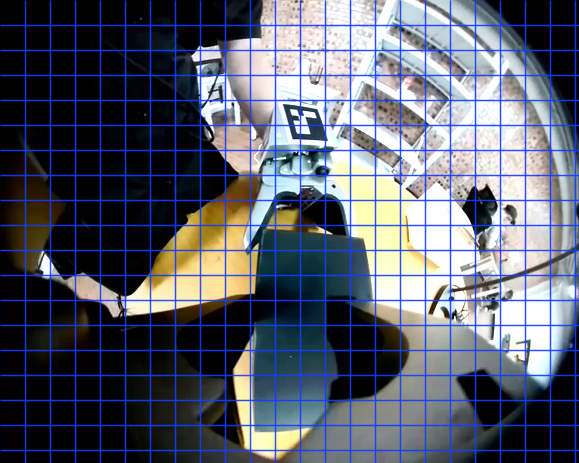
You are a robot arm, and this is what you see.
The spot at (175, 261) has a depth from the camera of 7.1 in.
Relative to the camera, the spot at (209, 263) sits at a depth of 7.5 in.
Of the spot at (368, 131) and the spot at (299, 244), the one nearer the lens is the spot at (299, 244).
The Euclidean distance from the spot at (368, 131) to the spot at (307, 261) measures 60.4 in.
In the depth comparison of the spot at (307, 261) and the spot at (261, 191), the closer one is the spot at (307, 261).
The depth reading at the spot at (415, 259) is 10.3 in.
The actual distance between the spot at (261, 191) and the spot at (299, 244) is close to 3.0 in.
